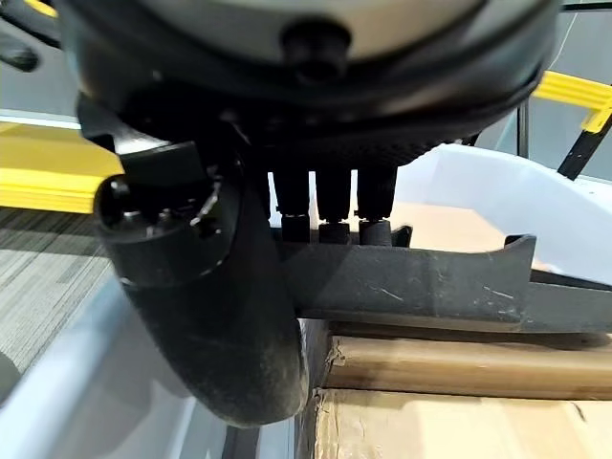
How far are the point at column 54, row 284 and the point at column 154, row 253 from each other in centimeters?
88.2 centimeters
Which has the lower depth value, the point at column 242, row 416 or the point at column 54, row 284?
the point at column 242, row 416
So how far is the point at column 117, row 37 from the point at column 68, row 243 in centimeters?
99.4 centimeters
